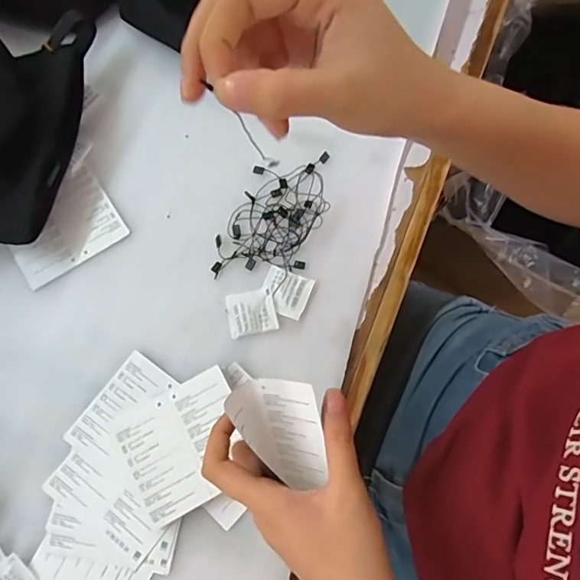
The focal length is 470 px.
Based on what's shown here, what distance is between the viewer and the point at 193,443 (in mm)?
379

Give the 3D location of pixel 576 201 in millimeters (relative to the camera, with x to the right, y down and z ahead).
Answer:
(196, -60, 324)

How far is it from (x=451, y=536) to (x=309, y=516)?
0.385 feet

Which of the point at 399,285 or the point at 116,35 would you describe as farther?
the point at 116,35

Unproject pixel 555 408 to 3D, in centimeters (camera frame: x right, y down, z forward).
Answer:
(16.7, 7.5, 29.8)

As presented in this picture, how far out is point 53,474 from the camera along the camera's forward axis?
385mm

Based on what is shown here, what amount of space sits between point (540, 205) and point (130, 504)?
39.1 cm

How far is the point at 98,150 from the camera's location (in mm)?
464

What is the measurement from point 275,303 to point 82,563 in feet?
0.846

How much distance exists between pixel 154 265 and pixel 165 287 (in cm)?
2.4

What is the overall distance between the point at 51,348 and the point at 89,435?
8.6 cm

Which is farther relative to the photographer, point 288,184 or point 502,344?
point 288,184

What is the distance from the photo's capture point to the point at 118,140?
1.530 feet

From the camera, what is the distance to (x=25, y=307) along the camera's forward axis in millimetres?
426

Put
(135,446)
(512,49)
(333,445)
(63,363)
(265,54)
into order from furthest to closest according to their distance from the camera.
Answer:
(512,49), (63,363), (135,446), (333,445), (265,54)

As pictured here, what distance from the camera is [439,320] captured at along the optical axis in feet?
1.596

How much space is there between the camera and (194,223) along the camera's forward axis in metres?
0.445

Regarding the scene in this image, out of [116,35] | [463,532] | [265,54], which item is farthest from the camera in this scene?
[116,35]

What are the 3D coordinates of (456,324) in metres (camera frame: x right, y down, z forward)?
(0.167, 0.035, 0.476)

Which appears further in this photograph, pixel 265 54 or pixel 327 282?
pixel 327 282

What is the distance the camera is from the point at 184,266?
0.436 meters

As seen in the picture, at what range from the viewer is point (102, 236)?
1.444 ft

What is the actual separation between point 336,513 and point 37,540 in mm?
261
